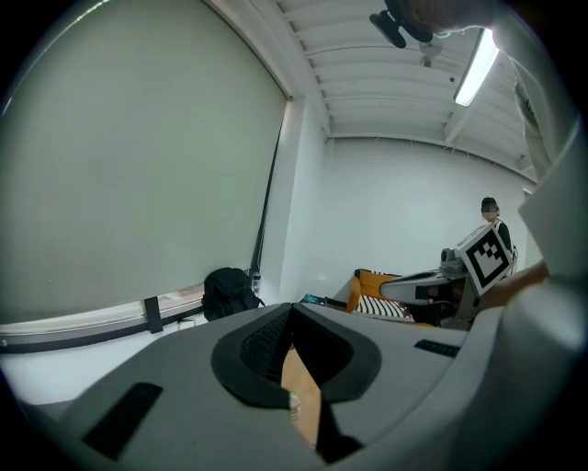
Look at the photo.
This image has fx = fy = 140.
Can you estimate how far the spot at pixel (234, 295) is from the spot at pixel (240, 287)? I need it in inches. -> 2.6 in
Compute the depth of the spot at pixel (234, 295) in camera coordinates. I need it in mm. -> 800 mm
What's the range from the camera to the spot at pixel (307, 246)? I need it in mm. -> 1694 mm
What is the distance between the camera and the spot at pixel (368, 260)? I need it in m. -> 1.752 m
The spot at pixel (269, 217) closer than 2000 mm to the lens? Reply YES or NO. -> YES
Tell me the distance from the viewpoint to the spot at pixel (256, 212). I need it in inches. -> 45.8 in
